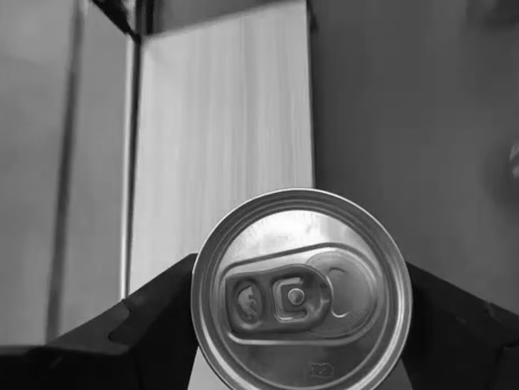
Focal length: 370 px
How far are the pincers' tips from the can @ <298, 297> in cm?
The can @ <298, 297> is 2.7 cm away.
